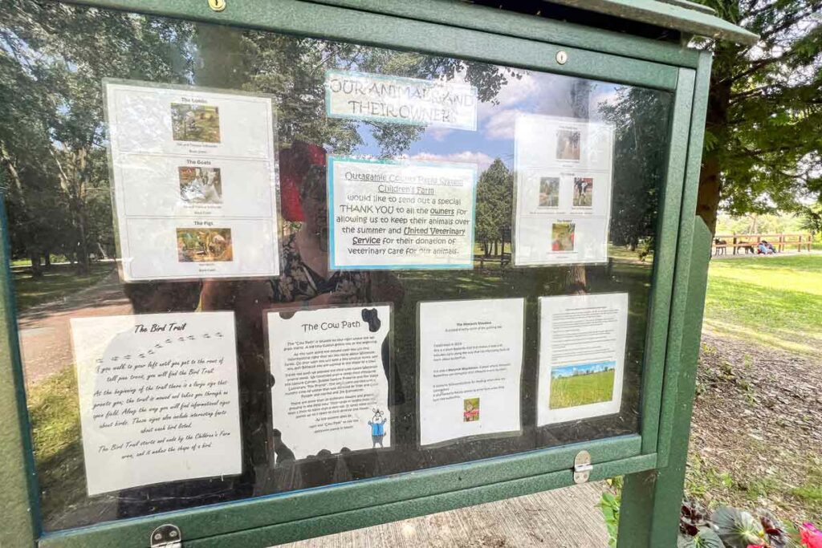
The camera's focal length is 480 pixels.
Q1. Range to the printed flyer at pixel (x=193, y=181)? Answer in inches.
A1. 29.5 inches

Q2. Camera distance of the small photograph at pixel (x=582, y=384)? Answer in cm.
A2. 96.9 centimetres

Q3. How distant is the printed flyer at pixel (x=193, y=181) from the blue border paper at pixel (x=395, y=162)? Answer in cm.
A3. 32.6 centimetres

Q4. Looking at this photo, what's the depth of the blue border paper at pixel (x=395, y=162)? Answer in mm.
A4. 825 millimetres

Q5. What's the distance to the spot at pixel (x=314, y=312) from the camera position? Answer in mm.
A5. 817 millimetres

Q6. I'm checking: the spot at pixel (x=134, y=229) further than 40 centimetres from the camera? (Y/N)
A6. Y

